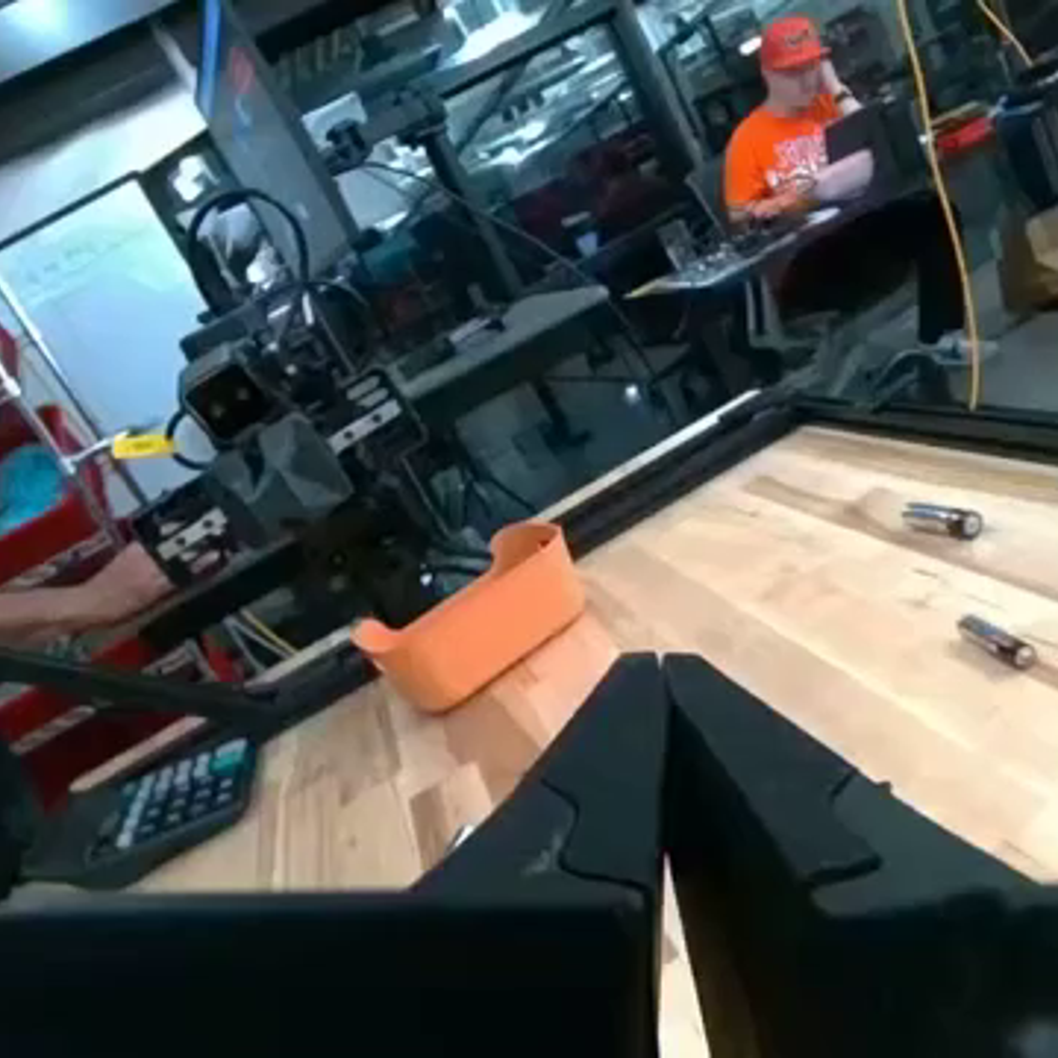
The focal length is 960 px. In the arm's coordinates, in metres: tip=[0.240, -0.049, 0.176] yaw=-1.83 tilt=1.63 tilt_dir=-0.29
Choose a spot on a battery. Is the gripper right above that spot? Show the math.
Battery: pixel (1003, 645)
Where the gripper would land: below the picture
Offset right in the picture ≈ 0.102 m
Offset up in the picture ≈ 0.272 m
Picture right, in the arm's axes = (cos(yaw), sin(yaw)) = (cos(-1.83), sin(-1.83)) = (-0.256, -0.967)
Picture up, in the arm's axes = (-sin(yaw), cos(yaw)) = (0.967, -0.256)
Move = offset right * picture right + offset up * picture up = 0.102 * (-0.256, -0.967) + 0.272 * (0.967, -0.256) = (0.237, -0.168) m
Target = tip + move = (0.240, -0.049) + (0.237, -0.168) = (0.477, -0.217) m
Length of the move = sqrt(0.237^2 + (-0.168)^2) = 0.291 m
Lined up (within 0.02 m)? 0.291 >= 0.02, so no
